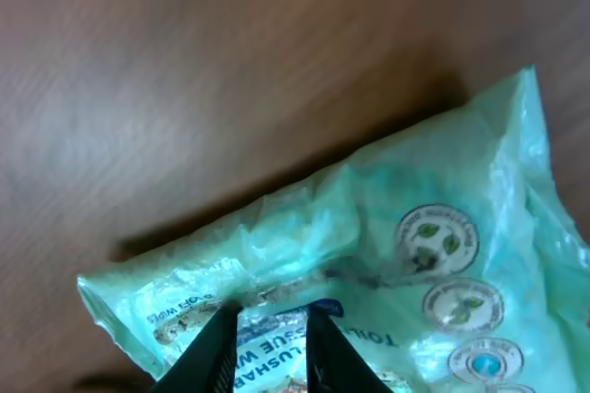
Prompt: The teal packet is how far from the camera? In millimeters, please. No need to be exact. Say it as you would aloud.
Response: seventy-eight millimetres

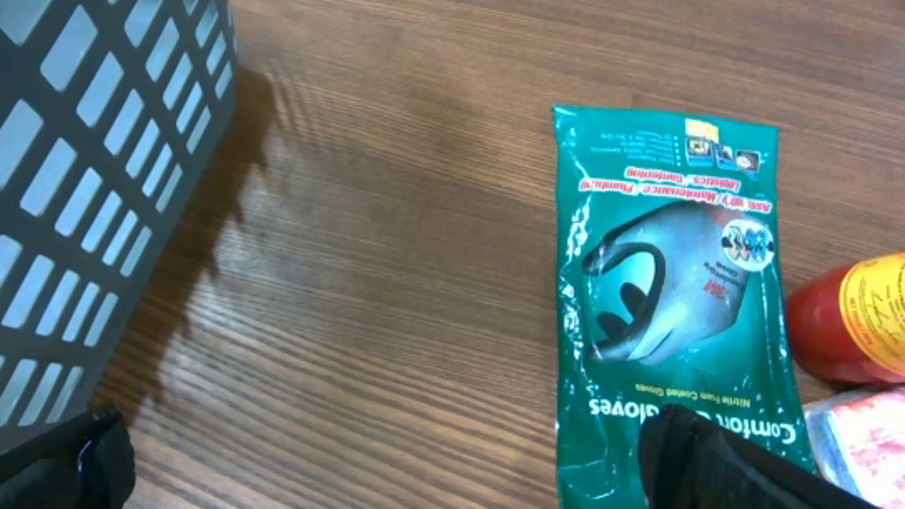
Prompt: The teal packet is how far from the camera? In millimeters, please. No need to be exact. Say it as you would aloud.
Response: two hundred ninety-seven millimetres

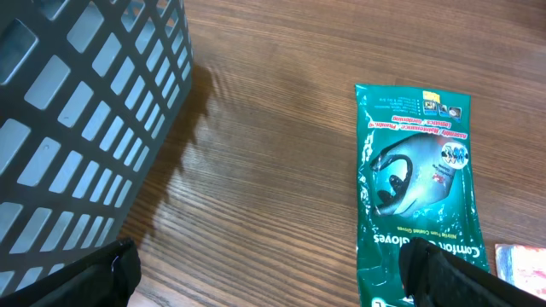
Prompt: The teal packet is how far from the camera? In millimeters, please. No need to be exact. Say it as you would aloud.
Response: two hundred ninety-eight millimetres

